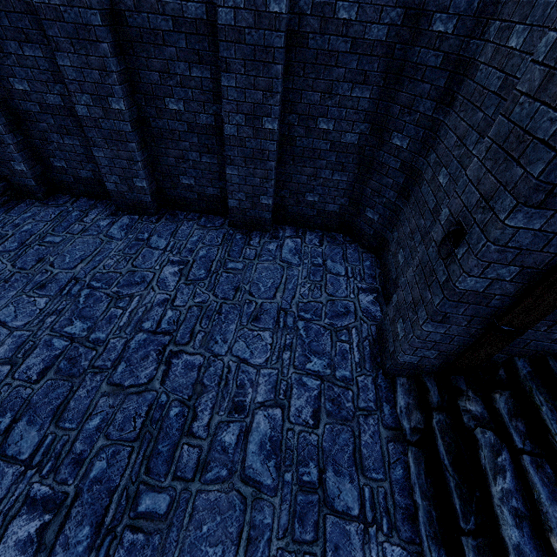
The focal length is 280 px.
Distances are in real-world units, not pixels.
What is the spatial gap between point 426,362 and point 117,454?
4.08 m

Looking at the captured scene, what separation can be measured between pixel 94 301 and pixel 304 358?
3.71 metres

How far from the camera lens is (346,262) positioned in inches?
238

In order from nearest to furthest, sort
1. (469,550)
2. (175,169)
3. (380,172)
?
(469,550)
(380,172)
(175,169)

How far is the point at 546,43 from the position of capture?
2.09 metres

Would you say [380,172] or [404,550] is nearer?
[404,550]

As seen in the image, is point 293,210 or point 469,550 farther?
point 293,210

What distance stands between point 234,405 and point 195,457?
0.74 m

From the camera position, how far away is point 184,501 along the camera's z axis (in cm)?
307

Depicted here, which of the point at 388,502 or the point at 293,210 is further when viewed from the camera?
the point at 293,210

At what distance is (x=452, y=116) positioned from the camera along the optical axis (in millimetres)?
3895

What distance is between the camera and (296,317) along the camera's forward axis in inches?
194

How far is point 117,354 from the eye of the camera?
418cm

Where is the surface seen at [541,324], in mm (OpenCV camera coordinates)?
(2958, 513, 3129)

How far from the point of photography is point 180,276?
5.38 m

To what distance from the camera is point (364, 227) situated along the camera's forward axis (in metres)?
6.20

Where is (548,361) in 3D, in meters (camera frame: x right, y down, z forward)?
(3.36, 1.03, 3.46)

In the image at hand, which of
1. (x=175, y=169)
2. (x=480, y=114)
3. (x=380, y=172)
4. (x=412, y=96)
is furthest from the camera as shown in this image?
(x=175, y=169)

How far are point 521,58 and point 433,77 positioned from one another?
1.55 metres

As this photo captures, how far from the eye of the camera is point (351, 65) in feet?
14.7

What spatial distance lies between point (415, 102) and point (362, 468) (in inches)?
210

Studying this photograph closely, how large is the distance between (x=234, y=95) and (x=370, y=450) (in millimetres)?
5687

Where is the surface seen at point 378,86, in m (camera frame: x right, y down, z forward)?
(1.65, -3.19, 4.62)
